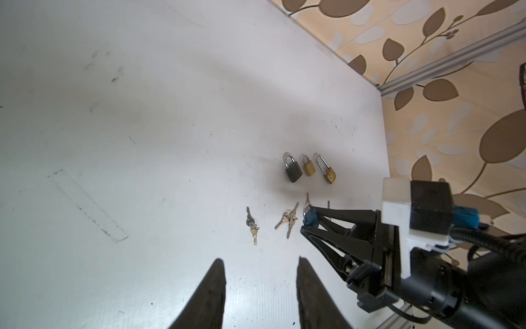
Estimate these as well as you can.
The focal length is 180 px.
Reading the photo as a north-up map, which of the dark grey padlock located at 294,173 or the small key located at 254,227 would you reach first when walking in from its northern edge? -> the dark grey padlock
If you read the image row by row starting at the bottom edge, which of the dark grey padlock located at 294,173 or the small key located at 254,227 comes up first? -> the small key
